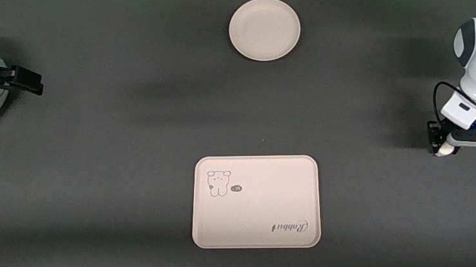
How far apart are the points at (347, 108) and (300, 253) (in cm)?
38.2
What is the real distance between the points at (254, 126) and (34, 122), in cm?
58.7
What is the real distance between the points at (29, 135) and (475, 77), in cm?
107.4
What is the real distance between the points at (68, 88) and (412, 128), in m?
0.924
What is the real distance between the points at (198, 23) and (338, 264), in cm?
73.5
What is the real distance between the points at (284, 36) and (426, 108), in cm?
42.1
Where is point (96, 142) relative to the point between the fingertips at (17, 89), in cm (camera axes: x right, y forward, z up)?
1.8, 33.0, -13.0
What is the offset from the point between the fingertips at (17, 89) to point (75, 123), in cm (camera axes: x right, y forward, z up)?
-4.6, 35.0, -8.2
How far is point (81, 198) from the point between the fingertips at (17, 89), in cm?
38.3
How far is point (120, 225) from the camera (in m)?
1.014
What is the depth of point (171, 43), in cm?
118.3
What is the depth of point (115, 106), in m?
1.123
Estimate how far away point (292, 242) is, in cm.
98.1
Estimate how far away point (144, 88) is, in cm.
114.0
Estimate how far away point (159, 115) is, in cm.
111.0
